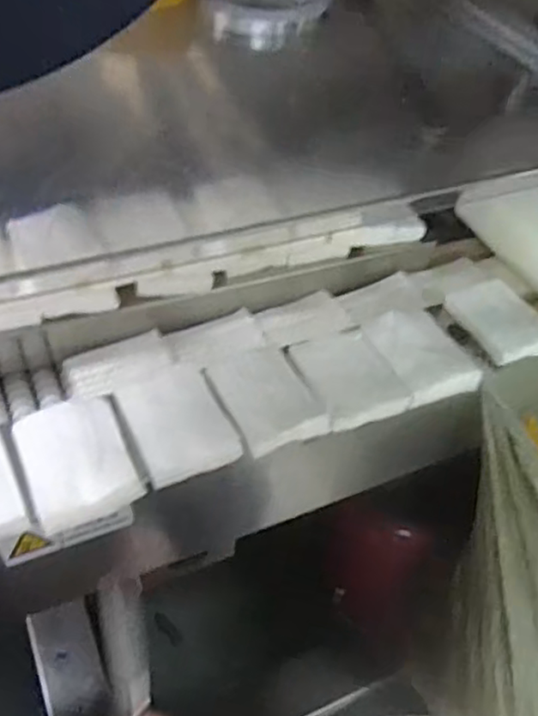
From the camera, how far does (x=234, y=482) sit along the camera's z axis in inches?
40.54

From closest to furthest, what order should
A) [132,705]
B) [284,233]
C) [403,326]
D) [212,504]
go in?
[132,705] < [403,326] < [284,233] < [212,504]

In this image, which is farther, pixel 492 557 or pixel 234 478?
pixel 234 478

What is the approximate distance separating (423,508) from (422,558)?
102mm

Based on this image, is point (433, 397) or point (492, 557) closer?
point (433, 397)

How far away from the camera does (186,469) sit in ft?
1.621

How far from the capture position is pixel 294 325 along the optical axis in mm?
703

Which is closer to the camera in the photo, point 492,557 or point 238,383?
point 238,383

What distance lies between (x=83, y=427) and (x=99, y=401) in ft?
0.120

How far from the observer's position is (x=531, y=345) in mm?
624

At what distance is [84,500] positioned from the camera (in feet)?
1.528

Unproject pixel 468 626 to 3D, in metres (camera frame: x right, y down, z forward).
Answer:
(0.275, 0.369, 0.864)

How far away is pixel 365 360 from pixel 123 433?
23.0 cm

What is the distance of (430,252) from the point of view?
2.611ft

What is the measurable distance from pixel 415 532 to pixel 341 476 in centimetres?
33.3

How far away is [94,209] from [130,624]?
1.466 ft

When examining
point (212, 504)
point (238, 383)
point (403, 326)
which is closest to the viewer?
point (238, 383)

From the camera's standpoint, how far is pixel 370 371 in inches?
22.97

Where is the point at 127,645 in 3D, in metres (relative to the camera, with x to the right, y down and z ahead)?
(-0.076, 0.155, 0.337)

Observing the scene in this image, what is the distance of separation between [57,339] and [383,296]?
0.369 meters

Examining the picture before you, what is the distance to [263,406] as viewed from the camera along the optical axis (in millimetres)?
549

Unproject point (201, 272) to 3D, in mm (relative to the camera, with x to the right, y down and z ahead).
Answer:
(-70, -88, 667)

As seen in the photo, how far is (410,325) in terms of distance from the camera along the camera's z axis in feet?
2.066
